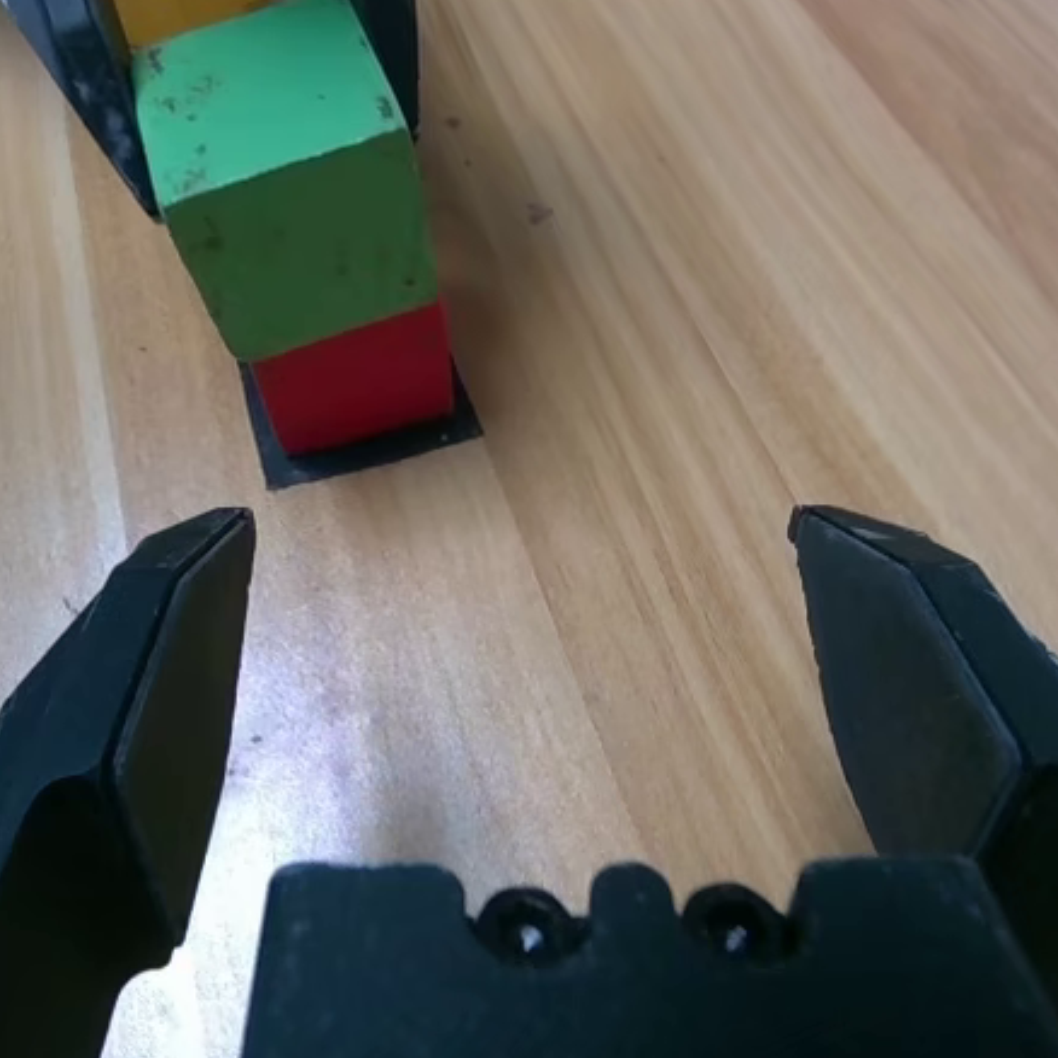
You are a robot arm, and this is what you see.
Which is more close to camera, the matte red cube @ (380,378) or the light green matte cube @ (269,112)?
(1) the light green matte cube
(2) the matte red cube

1

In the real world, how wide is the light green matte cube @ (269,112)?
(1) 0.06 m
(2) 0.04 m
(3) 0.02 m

2

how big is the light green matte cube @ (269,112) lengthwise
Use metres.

0.05 m

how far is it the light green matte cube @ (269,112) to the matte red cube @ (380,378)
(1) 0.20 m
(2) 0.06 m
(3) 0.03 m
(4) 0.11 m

2

